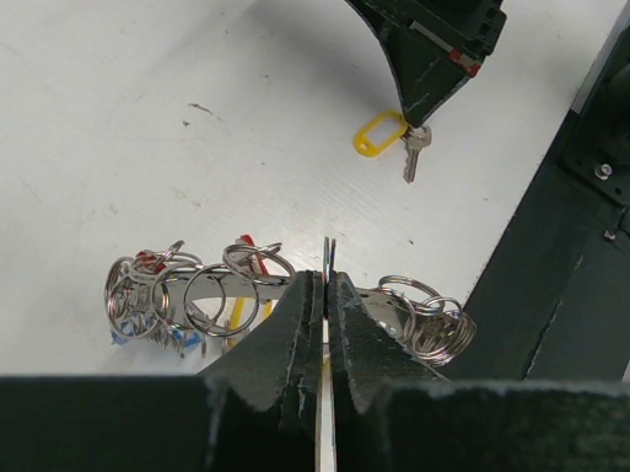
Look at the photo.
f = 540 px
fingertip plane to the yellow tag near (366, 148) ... 213 millimeters
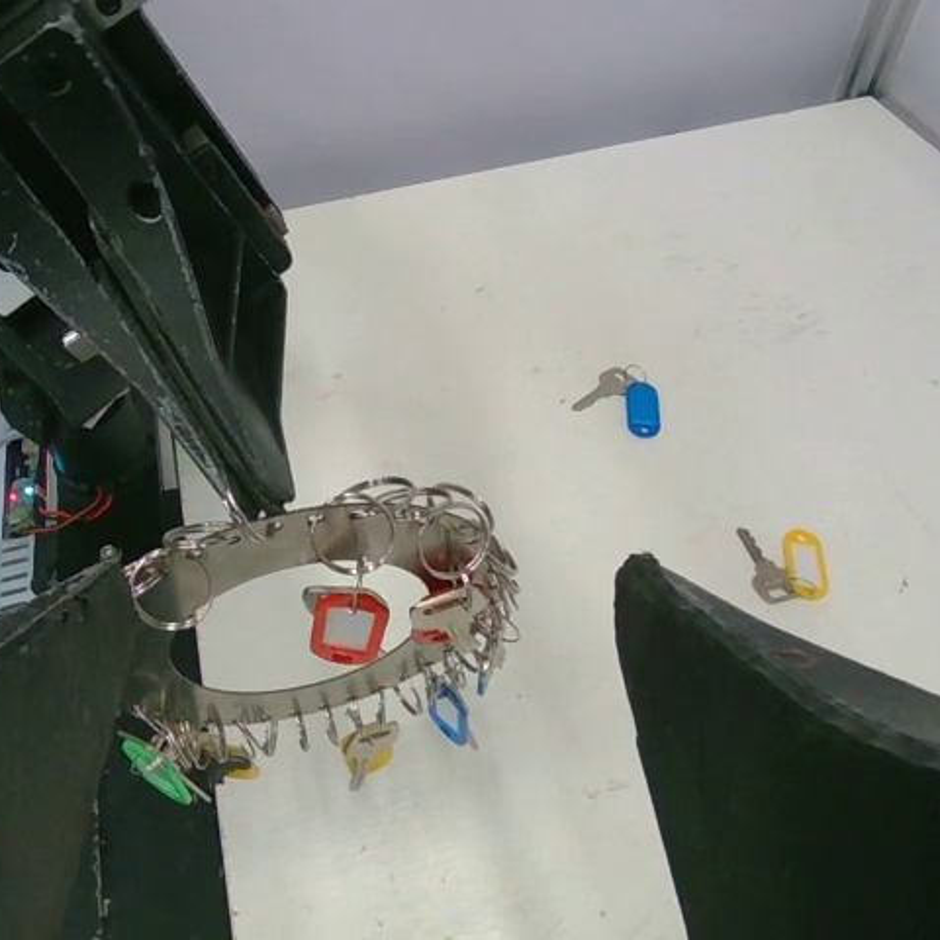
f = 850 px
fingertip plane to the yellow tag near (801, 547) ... 211 millimeters
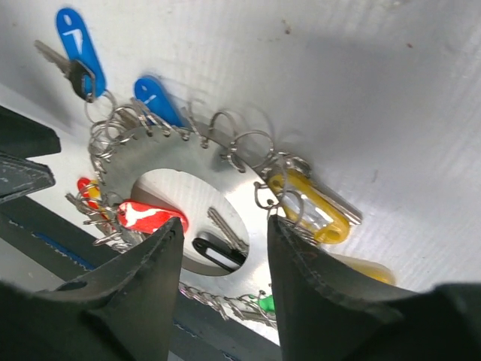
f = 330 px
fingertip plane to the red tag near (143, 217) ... 37 millimeters
